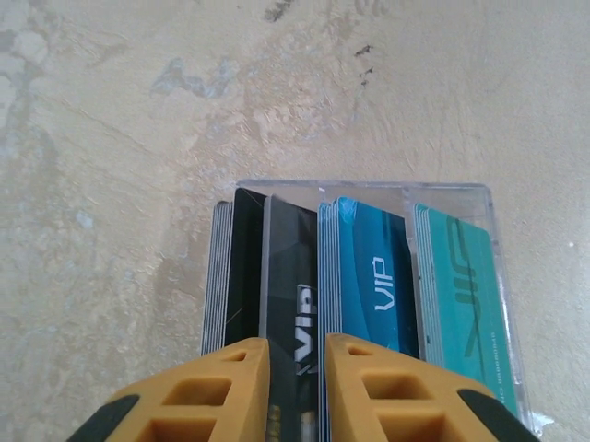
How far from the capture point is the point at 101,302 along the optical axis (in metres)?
0.208

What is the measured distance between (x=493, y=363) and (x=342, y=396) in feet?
0.361

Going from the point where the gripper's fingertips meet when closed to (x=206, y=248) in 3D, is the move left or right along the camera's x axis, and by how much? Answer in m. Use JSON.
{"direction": "left", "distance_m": 0.049}

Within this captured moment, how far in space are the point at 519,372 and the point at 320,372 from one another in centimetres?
10.6

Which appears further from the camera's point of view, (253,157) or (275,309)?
(253,157)

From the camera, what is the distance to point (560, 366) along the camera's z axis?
15.8 centimetres

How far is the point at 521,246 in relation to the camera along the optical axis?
17.6 cm

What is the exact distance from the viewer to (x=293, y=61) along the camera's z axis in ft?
0.775

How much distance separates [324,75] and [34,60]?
0.235m

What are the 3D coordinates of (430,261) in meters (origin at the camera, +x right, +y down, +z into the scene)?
(0.053, 0.016, 0.137)

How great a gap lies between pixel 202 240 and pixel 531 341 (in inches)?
6.83

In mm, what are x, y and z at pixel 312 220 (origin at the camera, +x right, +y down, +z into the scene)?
(8, 1, 136)

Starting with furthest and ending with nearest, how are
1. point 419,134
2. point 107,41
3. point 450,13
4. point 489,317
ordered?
point 107,41
point 450,13
point 419,134
point 489,317

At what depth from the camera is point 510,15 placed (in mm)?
218

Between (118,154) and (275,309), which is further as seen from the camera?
(118,154)

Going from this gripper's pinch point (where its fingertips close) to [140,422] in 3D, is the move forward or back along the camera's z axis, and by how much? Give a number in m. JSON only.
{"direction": "back", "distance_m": 0.038}

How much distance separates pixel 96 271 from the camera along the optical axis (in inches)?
8.45

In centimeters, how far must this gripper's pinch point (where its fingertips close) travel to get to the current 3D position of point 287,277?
3.2

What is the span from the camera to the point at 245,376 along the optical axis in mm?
70

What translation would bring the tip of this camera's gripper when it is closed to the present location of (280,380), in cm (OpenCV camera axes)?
(-0.4, 1.5, 1.4)

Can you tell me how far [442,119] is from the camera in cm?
20.4

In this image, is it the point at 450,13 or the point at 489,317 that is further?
the point at 450,13

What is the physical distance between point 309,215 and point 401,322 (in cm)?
5.5

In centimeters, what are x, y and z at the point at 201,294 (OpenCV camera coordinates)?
(-5.0, 4.2, 19.8)

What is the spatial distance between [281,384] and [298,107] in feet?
0.549

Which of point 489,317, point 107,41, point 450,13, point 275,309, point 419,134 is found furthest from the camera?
point 107,41

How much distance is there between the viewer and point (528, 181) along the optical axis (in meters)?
0.185
